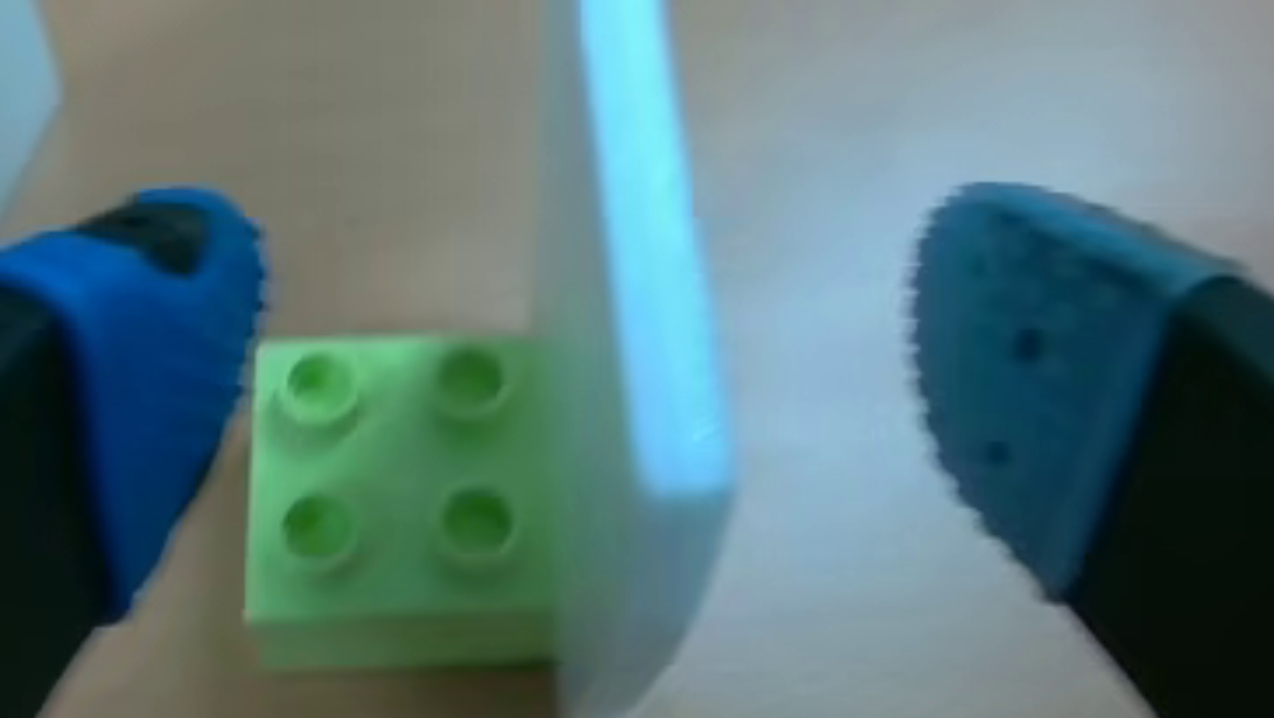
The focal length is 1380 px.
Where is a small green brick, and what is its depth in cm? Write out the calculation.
Position in the image: (404, 495)
Endpoints: (400, 337), (400, 667)
Size in the image = 667 - 337 = 330 px
True size: about 3.5 cm
Distance from the camera = focal length * true size / size in the image = 1380 * 3.5 / 330 = 14.6 cm
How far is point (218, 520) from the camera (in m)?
0.162
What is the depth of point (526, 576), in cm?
14.0
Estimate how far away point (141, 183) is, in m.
0.187
